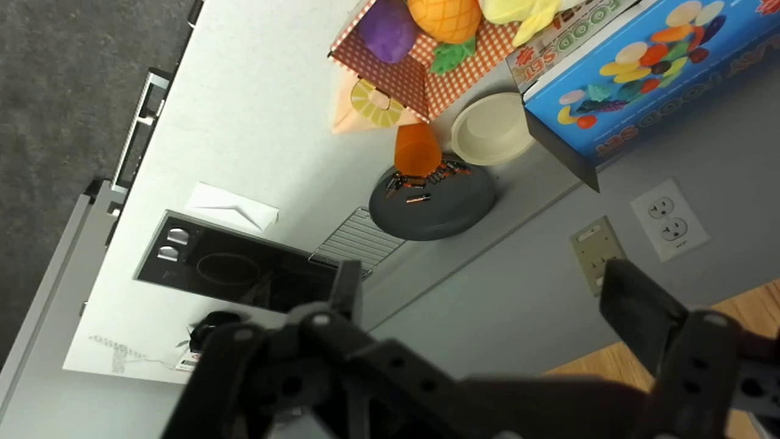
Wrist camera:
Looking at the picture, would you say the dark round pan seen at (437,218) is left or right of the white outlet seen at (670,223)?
Left
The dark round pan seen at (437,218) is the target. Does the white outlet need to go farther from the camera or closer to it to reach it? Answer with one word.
Farther
